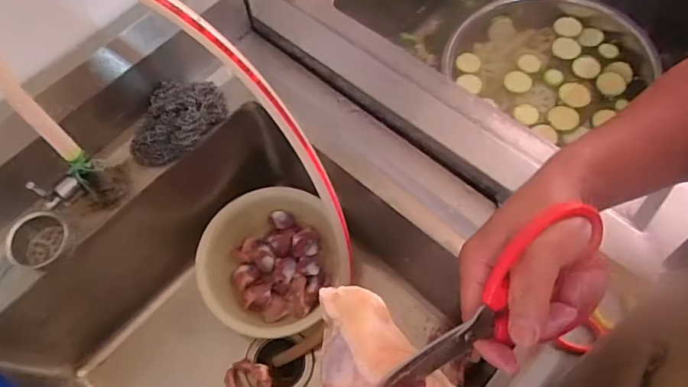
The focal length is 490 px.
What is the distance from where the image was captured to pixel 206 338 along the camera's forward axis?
1.092 meters

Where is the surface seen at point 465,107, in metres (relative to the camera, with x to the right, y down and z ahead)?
(0.170, -0.120, 0.688)

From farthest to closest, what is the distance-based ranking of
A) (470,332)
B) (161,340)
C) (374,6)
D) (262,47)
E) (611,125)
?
(374,6) → (161,340) → (262,47) → (611,125) → (470,332)

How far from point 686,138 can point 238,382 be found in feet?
2.272

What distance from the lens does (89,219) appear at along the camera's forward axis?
675 mm

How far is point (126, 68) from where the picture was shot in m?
0.670

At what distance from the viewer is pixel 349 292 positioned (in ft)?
1.150

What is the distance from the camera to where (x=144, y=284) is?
1006 millimetres

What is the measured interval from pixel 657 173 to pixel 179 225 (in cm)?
89.0

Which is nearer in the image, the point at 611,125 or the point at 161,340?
the point at 611,125

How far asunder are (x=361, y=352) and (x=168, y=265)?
82.2 cm

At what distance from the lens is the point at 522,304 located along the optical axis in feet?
0.980

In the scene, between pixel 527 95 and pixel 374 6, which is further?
pixel 374 6

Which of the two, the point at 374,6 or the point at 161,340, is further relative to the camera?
the point at 374,6

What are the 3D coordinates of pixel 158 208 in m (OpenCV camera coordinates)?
(-0.371, 0.030, 0.988)

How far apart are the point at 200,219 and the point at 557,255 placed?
87.7 cm

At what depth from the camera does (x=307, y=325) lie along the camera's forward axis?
836mm

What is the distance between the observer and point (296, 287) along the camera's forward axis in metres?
0.847

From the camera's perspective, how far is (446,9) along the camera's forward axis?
107.7cm

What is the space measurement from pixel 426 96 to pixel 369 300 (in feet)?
1.355

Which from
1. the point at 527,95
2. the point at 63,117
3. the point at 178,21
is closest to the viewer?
the point at 178,21

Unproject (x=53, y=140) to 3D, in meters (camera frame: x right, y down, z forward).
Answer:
(-0.338, -0.062, 0.576)

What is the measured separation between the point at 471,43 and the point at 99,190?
70.3 cm
